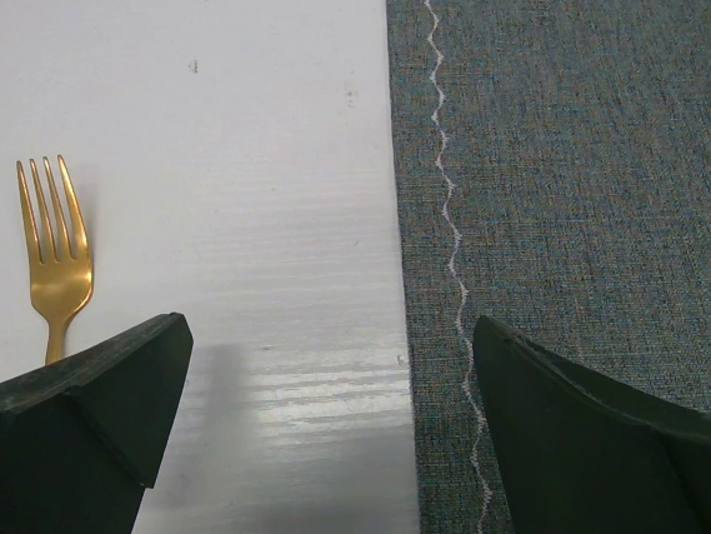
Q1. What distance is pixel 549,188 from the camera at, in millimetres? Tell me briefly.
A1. Along the camera's viewing axis, pixel 549,188 is 205 millimetres out.

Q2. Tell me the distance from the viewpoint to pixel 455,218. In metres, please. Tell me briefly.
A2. In camera coordinates, pixel 455,218 has a depth of 0.202 metres.

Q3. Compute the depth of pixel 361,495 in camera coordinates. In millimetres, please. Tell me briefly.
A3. Pixel 361,495 lies at roughly 168 millimetres from the camera.

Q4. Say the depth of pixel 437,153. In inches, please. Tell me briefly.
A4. Looking through the camera, pixel 437,153 is about 8.4 inches away.

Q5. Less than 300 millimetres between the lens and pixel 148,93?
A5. yes

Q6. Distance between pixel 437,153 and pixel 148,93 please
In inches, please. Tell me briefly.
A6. The direct distance between pixel 437,153 and pixel 148,93 works out to 5.4 inches.

